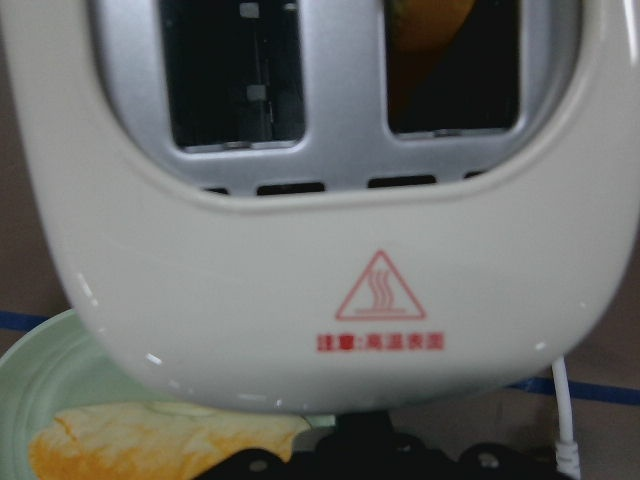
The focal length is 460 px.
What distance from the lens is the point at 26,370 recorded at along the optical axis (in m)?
0.239

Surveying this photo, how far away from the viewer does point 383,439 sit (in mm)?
116

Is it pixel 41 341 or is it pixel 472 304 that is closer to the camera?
pixel 472 304

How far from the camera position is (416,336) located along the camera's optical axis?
0.301 ft

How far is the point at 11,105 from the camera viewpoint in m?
0.234

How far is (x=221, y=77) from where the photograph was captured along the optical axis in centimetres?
11.3

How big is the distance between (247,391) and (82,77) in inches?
2.68

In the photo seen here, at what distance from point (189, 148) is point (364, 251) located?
0.133ft

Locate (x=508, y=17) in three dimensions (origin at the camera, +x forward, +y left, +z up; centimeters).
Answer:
(9.0, -3.6, 4.3)

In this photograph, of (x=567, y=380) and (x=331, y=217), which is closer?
(x=331, y=217)

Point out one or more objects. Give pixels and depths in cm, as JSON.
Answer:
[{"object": "red warning triangle", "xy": [379, 284], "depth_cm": 9.0}]

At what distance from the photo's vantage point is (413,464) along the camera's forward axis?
0.106 meters

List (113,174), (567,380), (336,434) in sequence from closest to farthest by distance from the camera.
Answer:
(113,174) < (336,434) < (567,380)

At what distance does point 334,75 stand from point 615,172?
0.058 m

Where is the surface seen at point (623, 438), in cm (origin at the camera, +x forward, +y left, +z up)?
(27.0, -17.5, -11.9)

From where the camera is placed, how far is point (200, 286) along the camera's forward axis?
0.296 feet

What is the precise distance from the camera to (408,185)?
92mm
